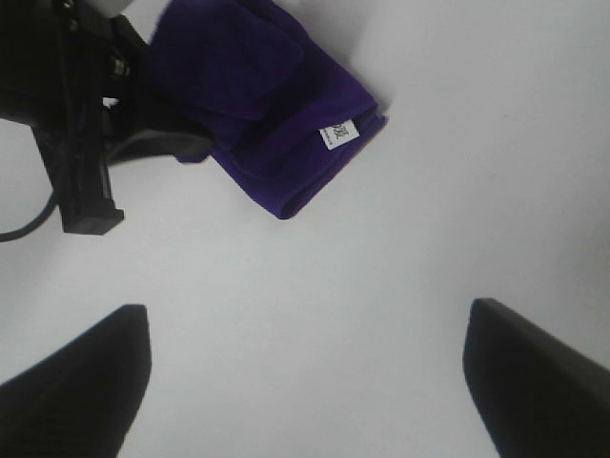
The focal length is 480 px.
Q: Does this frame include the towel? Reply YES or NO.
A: YES
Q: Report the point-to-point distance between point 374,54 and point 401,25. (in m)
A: about 0.026 m
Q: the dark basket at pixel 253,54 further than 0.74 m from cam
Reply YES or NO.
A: can't see any dark basket
